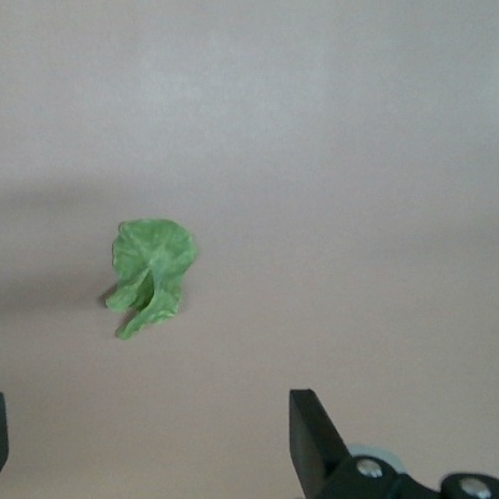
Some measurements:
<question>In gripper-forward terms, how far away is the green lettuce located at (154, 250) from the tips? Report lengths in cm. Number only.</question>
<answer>34.2</answer>
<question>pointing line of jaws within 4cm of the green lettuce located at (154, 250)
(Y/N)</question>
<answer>Y.</answer>
